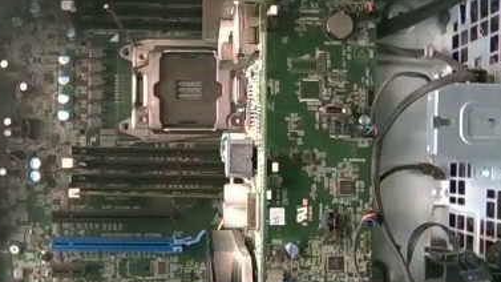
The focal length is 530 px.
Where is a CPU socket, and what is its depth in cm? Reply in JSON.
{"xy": [188, 92], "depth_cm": 39.2}
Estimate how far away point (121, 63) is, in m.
0.39
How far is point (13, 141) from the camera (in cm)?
38.8
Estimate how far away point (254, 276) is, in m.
0.14
